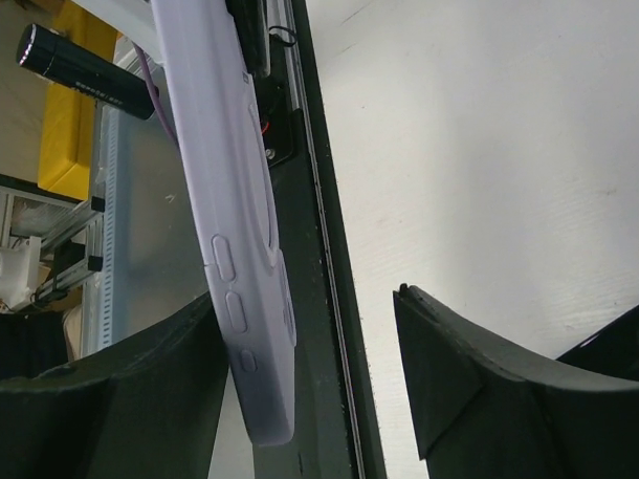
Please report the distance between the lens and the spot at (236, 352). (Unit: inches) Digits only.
4.0
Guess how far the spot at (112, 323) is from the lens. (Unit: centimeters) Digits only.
69.7
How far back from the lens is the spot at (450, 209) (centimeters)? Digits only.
36.4
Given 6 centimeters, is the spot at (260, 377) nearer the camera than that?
no
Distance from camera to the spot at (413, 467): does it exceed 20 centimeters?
yes
